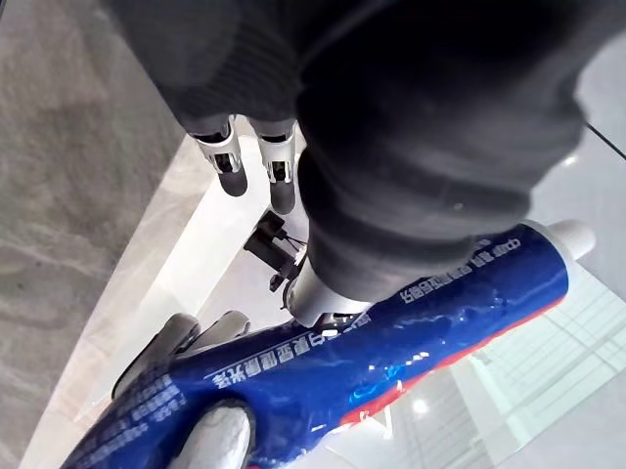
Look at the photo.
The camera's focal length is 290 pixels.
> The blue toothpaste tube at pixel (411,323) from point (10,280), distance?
Straight line: 31.4 cm.
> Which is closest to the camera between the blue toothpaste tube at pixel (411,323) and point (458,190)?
Should be point (458,190).
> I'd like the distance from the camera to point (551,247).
9.5 cm from the camera.
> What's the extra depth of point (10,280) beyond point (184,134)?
Close to 4.2 cm.
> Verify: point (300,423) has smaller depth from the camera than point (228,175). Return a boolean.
True
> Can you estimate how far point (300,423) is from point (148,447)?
About 4.4 cm, straight-line.
